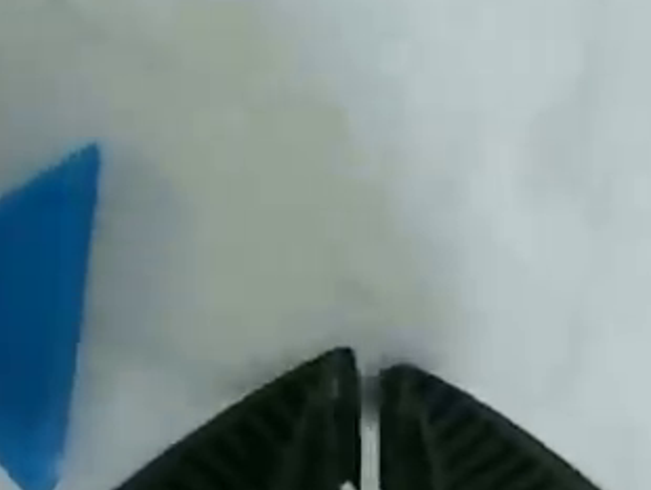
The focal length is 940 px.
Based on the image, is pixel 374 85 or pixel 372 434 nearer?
pixel 374 85

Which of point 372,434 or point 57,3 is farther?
point 372,434

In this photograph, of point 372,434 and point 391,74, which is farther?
point 372,434

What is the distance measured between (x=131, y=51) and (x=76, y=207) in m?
0.019

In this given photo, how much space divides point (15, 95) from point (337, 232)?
0.038 meters

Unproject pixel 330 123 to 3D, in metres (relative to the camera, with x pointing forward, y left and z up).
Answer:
(0.103, -0.001, 0.013)

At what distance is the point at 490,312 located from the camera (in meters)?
0.111

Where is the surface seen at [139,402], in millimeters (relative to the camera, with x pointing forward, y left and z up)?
(124, 24, -20)

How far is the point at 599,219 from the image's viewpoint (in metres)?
0.104

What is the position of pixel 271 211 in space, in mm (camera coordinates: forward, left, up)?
(109, 6, 4)

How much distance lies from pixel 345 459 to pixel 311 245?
2.7 cm

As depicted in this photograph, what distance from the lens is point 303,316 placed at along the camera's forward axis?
0.376 feet

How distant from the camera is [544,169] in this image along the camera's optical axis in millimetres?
102

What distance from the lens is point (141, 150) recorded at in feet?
0.354

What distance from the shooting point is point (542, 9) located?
95 mm

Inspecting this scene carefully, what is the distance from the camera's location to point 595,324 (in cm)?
11.0

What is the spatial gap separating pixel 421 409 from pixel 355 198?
0.026 meters

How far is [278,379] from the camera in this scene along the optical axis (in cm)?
11.5

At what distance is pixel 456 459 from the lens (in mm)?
102
